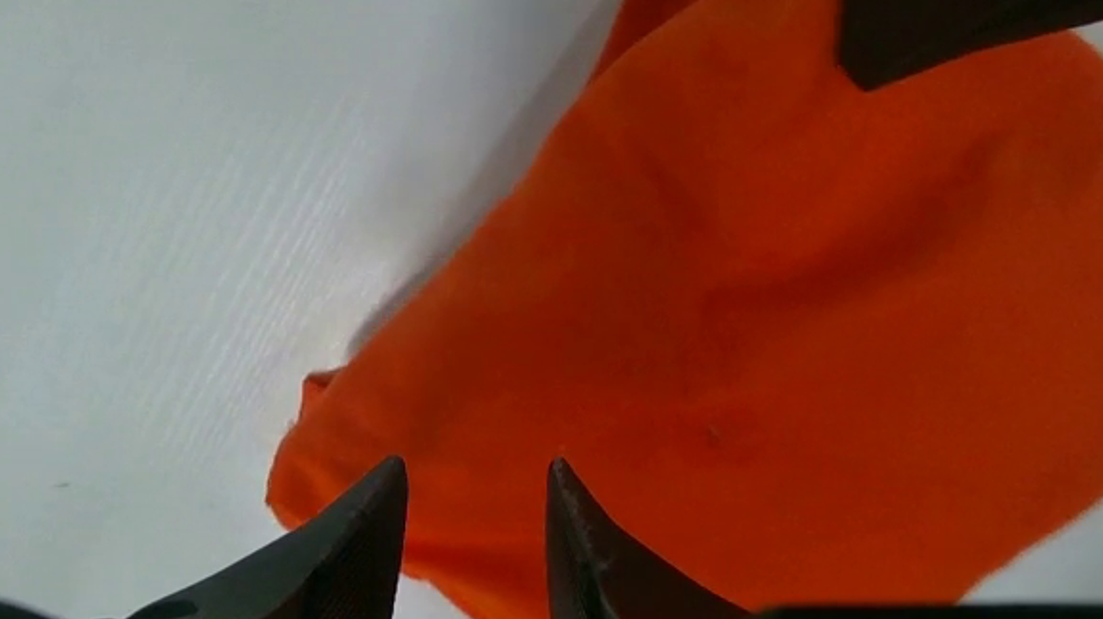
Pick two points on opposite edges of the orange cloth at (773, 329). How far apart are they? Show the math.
True size ~ 19.5 cm
Endpoints: (514, 191), (1092, 500)
Size in pixels = sqrt((1092 - 514)**2 + (500 - 191)**2) = 655 px
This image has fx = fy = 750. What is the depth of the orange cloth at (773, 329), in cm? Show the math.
Distance = focal length * true size / size in pixels = 750 * 19.5 / 655 = 22.3 cm
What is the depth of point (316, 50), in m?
0.216
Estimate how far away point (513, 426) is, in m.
0.206
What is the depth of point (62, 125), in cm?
22.3
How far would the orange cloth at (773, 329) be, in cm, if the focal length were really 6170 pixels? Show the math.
Distance = focal length * true size / size in pixels = 6170 * 19.5 / 655 = 183.7 cm
